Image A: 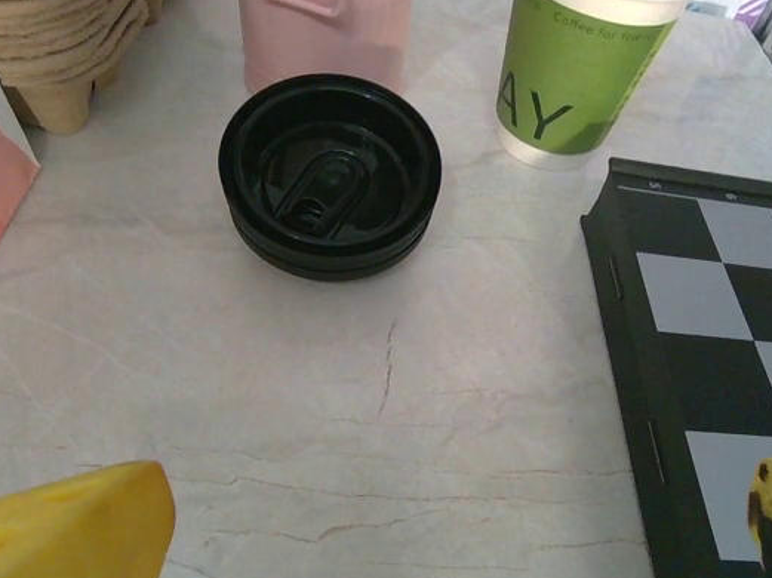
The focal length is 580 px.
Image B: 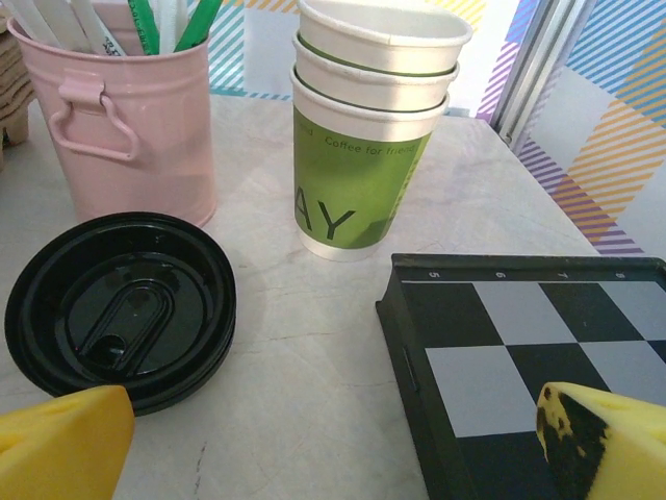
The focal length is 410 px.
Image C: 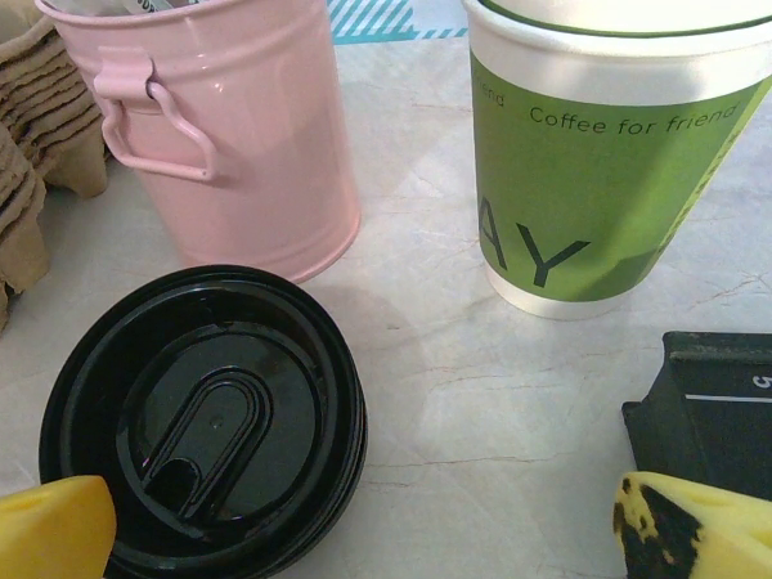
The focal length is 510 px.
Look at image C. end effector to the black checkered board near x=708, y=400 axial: 3.6 cm
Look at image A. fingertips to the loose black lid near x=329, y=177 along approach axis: 18.0 cm
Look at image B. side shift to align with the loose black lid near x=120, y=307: left: 9.9 cm
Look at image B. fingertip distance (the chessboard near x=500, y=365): 11.7 cm
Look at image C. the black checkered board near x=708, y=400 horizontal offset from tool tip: right: 8.7 cm
